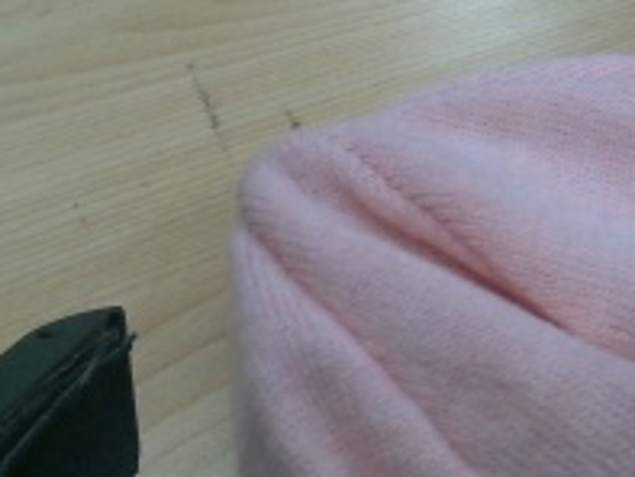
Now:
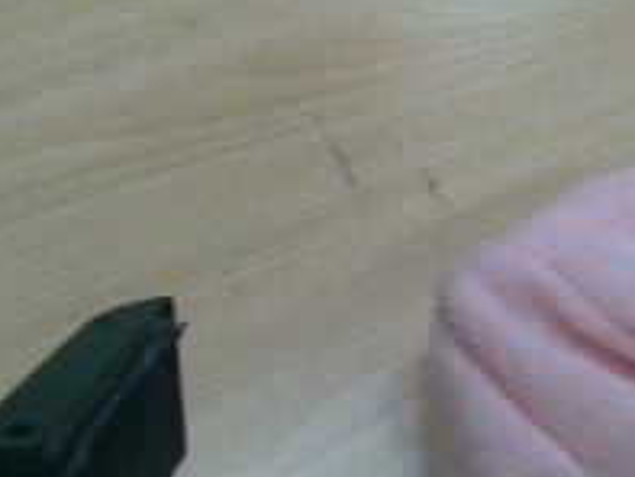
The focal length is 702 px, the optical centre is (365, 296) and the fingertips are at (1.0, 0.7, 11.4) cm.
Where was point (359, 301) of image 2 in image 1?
[207, 231]
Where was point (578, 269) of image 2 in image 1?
[377, 149]
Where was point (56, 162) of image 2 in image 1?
out of view
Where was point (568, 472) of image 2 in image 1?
[350, 357]
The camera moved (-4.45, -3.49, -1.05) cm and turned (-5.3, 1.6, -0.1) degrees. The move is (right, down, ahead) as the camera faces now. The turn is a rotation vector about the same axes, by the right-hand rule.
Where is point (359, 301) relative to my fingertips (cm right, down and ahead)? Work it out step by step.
Same point in image 1: (207, 231)
Lens distortion: small
With the camera's turn undone = (207, 231) rotated by (5.3, -1.6, 0.1) degrees = (184, 164)
Shift in x = 184 - 359 = -175 px
Pixels from centre = 184 - 365 = -181 px
Depth = (focal length * move right - pixels from centre * move ahead) / shift = (702 * (-4.45) - (-181) * (-1.05)) / (-175) = (-3123.9 - 190.05) / (-175) = -3313.95 / (-175) = 18.9 cm
Right of the camera = (x - centre x) * depth / focal length = (359 - 365) * 18.9 / 702 = -0.2 cm
Down from the camera = (y - centre y) * depth / focal length = (301 - 296) * 18.9 / 702 = 0.1 cm
Offset = (right, down, depth) - fingertips = (-0.2, 0.1, 18.9) - (1.0, 0.7, 11.4) = (-1.2, -0.6, 7.5) cm
Between the fingers? no
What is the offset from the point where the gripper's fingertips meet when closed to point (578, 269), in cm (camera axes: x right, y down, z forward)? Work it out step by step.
Same point in image 1: (377, 149)
Lens distortion: small
With the camera's turn undone = (377, 149) rotated by (5.3, -1.6, 0.1) degrees = (358, 80)
Shift in x = 358 - 578 = -220 px
Pixels from centre = 358 - 365 = -7 px
Depth = (focal length * move right - pixels from centre * move ahead) / shift = (702 * (-4.45) - (-7) * (-1.05)) / (-220) = (-3123.9 - 7.35) / (-220) = -3131.25 / (-220) = 14.2 cm
Right of the camera = (x - centre x) * depth / focal length = (578 - 365) * 14.2 / 702 = 4.3 cm
Down from the camera = (y - centre y) * depth / focal length = (269 - 296) * 14.2 / 702 = -0.5 cm
Offset = (right, down, depth) - fingertips = (4.3, -0.5, 14.2) - (1.0, 0.7, 11.4) = (3.3, -1.2, 2.8) cm
Between the fingers? no
